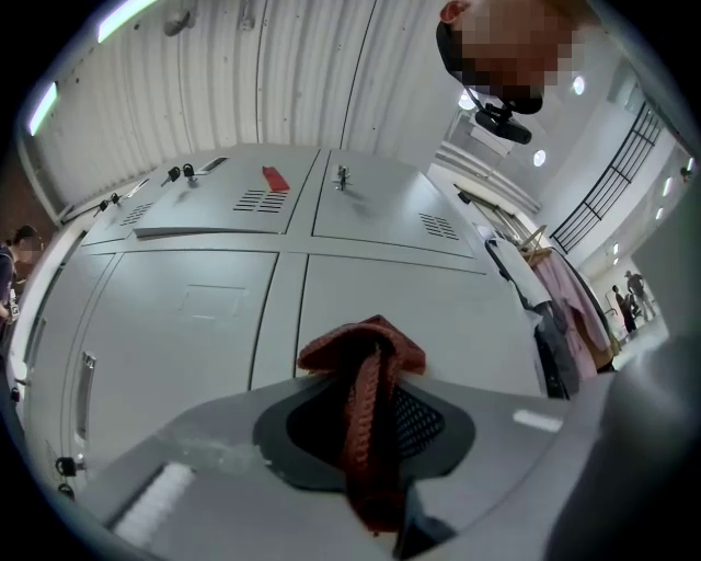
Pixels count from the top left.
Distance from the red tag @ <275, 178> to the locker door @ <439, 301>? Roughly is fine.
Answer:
32 centimetres.
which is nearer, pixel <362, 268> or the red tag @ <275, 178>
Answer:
Pixel <362, 268>.
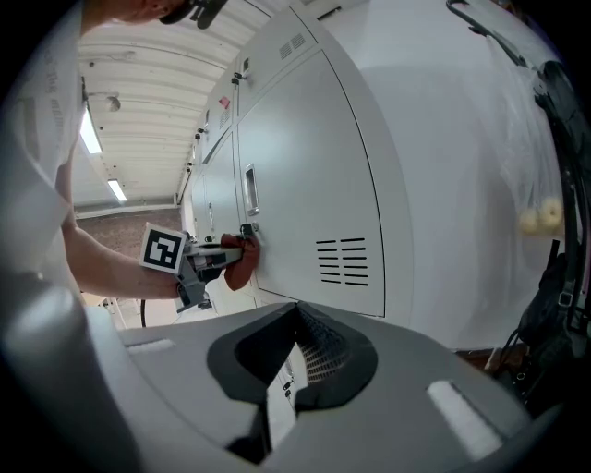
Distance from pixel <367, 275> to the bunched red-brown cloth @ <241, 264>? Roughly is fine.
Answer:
24 centimetres.
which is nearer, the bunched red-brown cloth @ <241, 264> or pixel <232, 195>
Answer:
The bunched red-brown cloth @ <241, 264>.
